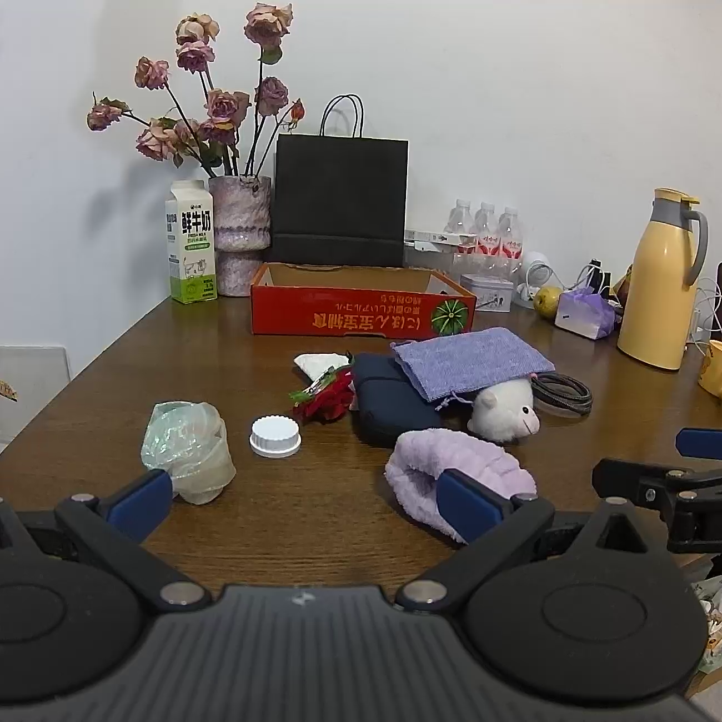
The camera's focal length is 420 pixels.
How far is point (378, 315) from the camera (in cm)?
57.4
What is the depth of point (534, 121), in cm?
74.2
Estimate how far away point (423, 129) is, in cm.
77.1
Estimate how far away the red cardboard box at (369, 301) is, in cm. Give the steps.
Physical size ≈ 32.3 cm
Edges: (251, 298), (475, 305)
Size in pixels = √((475 - 251)² + (305 - 298)²) = 224 px
Distance = focal length · physical size / size in pixels = 420 · 32.3 / 224 = 60.6 cm
